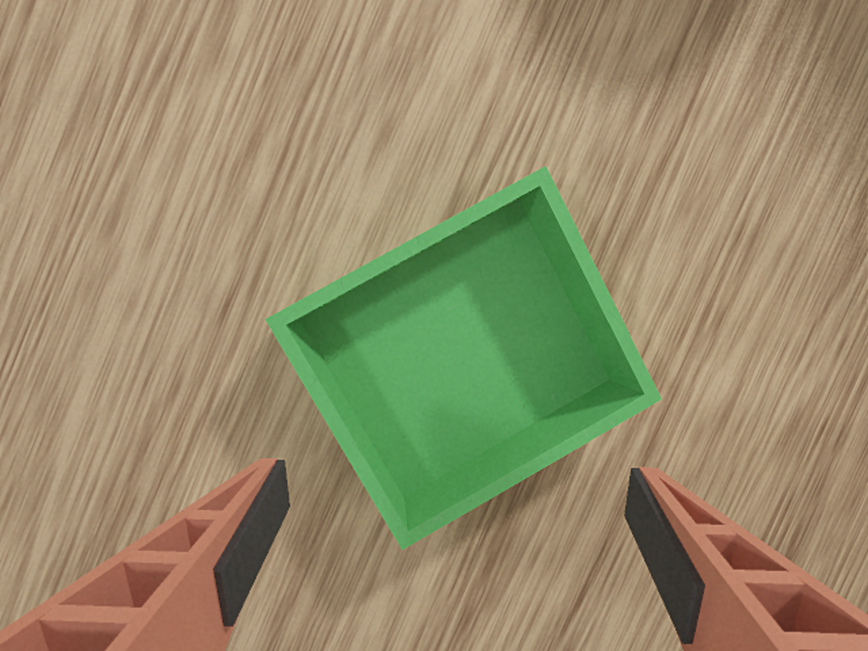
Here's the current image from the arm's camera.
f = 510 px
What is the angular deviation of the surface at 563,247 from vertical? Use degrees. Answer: 1
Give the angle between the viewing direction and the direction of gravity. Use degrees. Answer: 8
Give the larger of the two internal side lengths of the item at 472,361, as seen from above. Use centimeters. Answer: 8
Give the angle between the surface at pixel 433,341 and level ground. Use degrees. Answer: 0
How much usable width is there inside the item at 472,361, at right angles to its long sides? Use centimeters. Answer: 7
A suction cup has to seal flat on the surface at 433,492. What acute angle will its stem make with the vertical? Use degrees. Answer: 90
